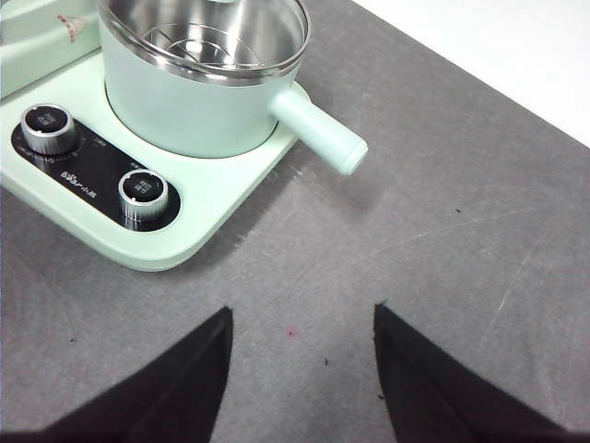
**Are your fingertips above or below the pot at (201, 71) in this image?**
The fingertips appear below the pot at (201, 71) in the image.

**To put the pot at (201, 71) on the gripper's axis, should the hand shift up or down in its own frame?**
In the end effector's frame, the vertical direction toward the pot at (201, 71) is up.

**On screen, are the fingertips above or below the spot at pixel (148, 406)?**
The fingertips appear above the spot at pixel (148, 406) in the image.

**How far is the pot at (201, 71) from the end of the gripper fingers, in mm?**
Measured from the fingertips, the pot is 209 millimeters away.

